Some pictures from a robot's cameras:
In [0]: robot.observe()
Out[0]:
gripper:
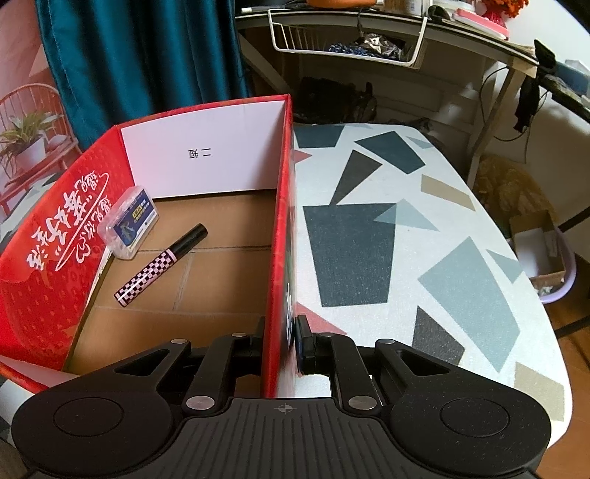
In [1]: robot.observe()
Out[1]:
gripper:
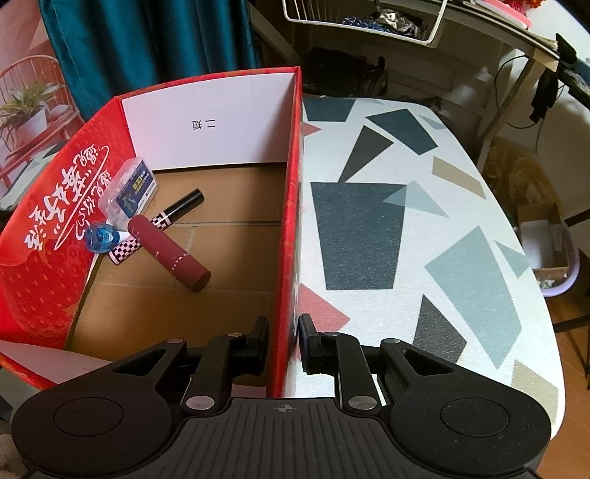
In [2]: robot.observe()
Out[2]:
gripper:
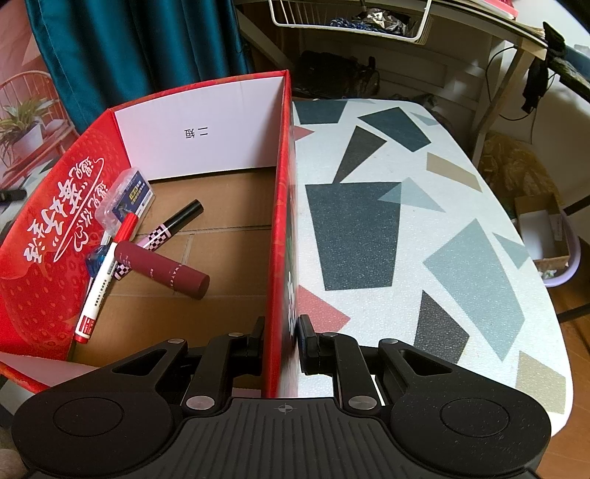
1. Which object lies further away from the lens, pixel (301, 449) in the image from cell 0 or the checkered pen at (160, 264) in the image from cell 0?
checkered pen at (160, 264) in the image from cell 0
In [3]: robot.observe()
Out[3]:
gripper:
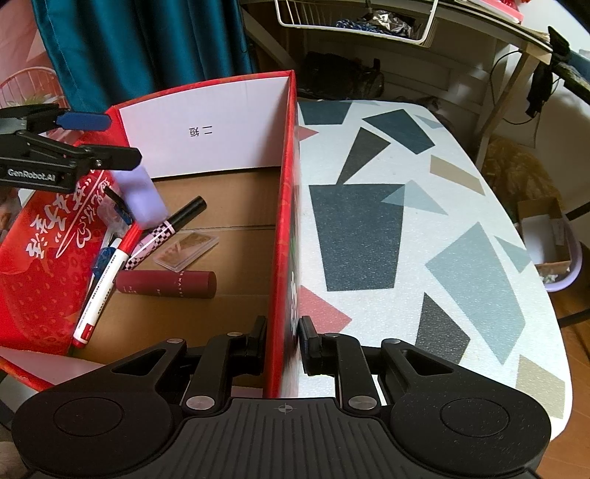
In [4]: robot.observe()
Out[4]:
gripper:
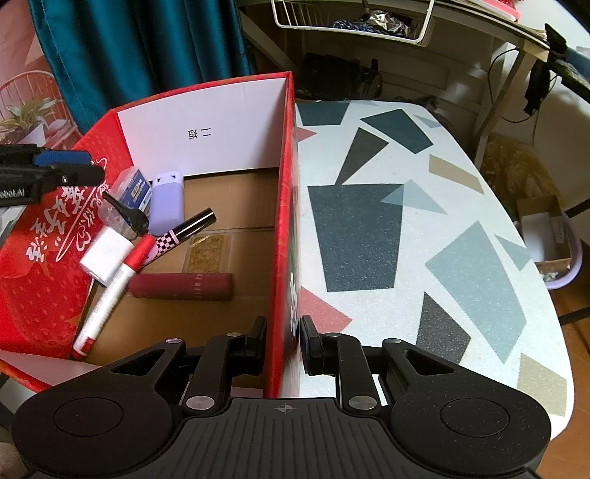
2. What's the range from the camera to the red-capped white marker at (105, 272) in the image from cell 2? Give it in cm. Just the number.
23
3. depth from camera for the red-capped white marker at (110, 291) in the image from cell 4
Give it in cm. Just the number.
22
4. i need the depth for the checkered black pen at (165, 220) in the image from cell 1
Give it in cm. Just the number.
27
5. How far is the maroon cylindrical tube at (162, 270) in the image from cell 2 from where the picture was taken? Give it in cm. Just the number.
23
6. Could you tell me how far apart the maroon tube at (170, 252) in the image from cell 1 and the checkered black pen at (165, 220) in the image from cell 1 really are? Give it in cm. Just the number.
5
